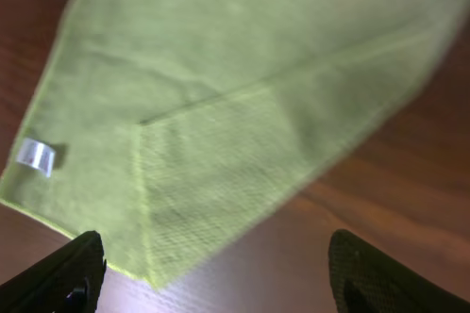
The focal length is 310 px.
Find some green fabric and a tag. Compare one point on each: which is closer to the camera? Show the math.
Green fabric: at (226, 75), depth ≈ 23.0 cm
Tag: at (36, 156), depth ≈ 26.0 cm
Depths: 23.0 < 26.0
Answer: green fabric
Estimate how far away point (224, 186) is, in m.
0.224
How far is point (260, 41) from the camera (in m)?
0.227
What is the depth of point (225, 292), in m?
0.218
